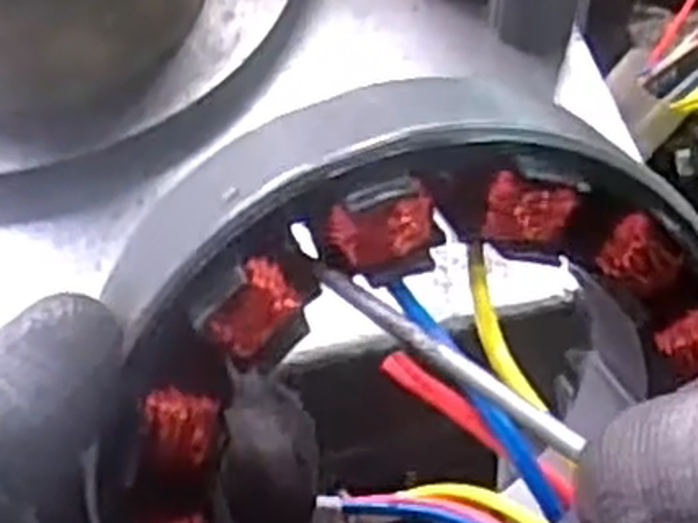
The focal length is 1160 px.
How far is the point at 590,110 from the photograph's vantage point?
47.8cm

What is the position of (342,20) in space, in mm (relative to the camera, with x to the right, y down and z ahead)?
(-3, -105, 507)

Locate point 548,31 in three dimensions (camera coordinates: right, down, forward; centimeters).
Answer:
(8.5, -9.8, 49.2)

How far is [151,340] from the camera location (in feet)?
0.594

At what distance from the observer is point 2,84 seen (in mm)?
432

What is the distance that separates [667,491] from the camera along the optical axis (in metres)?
0.116

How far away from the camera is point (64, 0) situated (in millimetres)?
410

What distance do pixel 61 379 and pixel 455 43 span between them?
1.167 ft

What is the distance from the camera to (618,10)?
25.93 inches

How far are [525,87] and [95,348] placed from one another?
343mm

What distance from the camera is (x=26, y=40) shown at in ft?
1.376

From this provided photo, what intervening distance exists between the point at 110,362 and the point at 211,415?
18 millimetres

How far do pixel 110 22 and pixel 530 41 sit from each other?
0.177 metres

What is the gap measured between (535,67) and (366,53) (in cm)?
7.2

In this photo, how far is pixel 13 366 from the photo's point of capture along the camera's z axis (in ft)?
0.574

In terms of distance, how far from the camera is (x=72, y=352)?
0.176 m

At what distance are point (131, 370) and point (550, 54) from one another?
13.86 inches

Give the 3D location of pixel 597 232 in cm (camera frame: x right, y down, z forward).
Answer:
(4.1, -0.5, 19.2)
